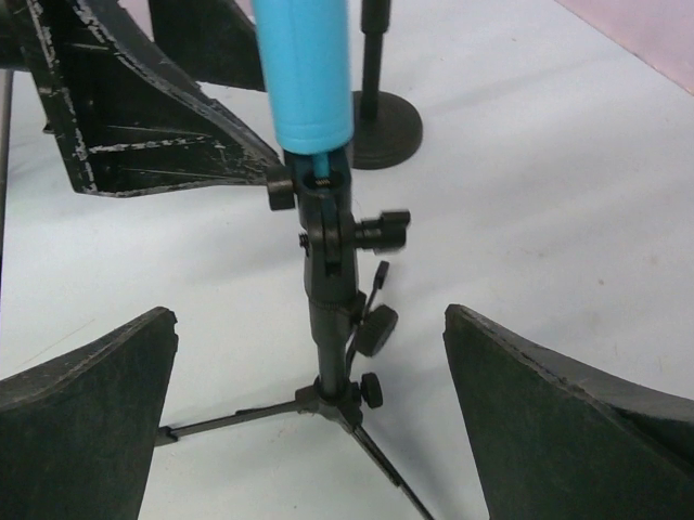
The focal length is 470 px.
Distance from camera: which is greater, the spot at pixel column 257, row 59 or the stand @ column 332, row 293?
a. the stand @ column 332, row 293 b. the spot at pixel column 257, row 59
b
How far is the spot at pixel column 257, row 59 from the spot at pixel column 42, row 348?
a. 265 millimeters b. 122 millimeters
a
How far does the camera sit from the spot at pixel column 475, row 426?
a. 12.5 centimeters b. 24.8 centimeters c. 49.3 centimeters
a
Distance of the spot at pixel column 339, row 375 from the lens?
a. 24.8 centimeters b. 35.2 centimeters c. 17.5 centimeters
a
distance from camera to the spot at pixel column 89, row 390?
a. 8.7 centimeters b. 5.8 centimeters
a
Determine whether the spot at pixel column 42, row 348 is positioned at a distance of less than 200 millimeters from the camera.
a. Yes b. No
b
